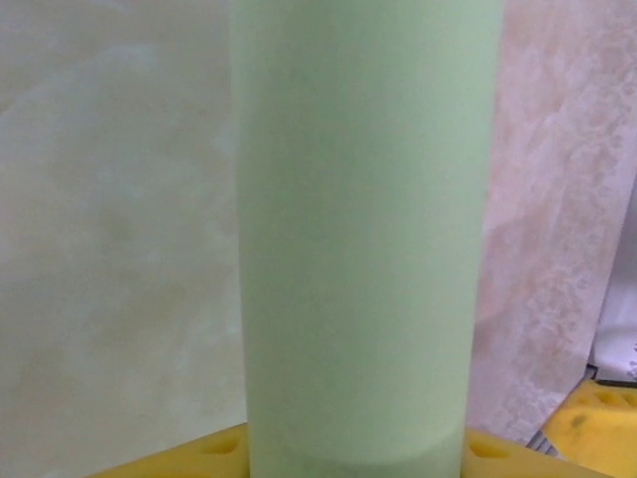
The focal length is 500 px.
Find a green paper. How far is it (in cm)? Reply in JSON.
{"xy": [363, 63], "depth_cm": 4.9}
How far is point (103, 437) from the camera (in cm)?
11.3
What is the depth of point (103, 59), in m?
0.09
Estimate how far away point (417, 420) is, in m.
0.06
